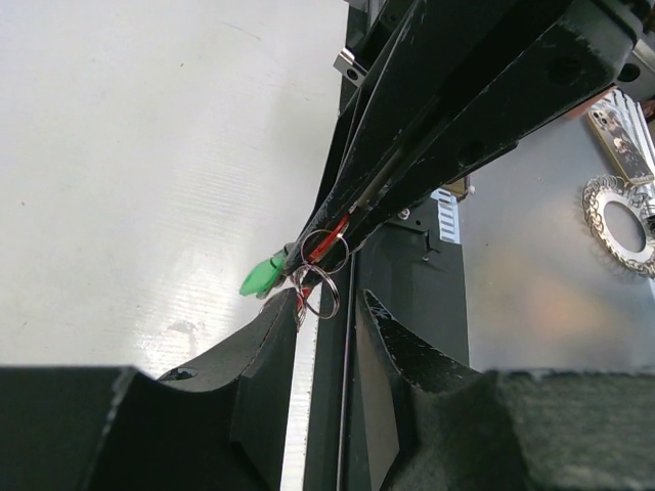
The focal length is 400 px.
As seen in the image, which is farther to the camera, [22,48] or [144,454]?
[22,48]

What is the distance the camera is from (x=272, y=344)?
0.093 m

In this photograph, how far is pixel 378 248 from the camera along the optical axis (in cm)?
42.3

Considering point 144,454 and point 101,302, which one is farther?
point 101,302

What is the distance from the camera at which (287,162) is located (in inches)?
16.81

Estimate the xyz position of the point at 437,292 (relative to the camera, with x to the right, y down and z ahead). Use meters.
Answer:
(0.115, 0.043, 0.427)

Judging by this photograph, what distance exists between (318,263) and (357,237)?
1.8cm

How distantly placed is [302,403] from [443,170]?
0.265 m

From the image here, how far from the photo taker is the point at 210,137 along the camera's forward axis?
404 mm

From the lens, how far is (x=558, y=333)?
1.548 ft

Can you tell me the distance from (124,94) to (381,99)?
0.353 metres

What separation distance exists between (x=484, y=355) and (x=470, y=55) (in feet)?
1.211

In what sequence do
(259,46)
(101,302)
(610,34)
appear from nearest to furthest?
(610,34) < (101,302) < (259,46)

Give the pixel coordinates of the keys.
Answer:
[268, 278]

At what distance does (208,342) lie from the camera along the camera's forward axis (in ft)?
1.086

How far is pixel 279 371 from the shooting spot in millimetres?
99

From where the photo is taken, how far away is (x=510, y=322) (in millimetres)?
451

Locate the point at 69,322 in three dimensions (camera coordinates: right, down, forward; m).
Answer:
(-0.196, 0.053, 0.299)
